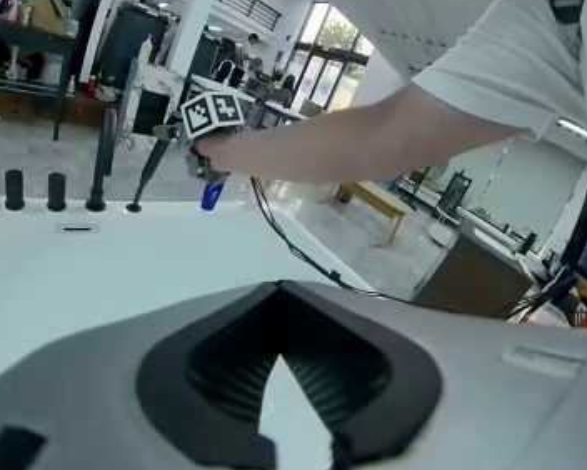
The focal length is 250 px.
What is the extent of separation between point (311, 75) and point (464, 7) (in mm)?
3223

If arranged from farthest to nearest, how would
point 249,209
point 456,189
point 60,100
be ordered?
point 456,189 → point 60,100 → point 249,209

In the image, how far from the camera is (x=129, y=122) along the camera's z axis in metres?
1.806

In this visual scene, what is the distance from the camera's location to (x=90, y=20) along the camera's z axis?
156.9 centimetres

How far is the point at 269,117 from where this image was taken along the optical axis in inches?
137.95

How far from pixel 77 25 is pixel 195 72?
151.8cm

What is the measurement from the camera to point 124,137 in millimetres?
1864

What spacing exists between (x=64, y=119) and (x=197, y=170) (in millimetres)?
2515

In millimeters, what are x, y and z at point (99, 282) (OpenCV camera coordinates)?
(-401, 123, 460)

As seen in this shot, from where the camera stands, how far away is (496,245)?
53.68 inches

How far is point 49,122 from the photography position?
5.096 ft

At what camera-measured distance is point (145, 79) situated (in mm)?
1648

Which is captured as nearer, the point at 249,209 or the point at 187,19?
the point at 249,209

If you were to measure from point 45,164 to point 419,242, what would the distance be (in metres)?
4.089

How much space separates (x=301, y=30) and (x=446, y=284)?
5512 mm

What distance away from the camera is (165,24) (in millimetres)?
1839

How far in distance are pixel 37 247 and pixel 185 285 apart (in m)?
0.346

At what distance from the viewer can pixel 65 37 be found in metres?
1.020

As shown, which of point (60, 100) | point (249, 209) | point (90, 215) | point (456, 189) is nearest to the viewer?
point (90, 215)

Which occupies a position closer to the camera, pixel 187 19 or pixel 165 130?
pixel 165 130

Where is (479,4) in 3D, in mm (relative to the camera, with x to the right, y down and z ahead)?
(2196, -2338, 1706)

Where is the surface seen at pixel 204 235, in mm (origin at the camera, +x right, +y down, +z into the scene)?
(-258, 9, 718)
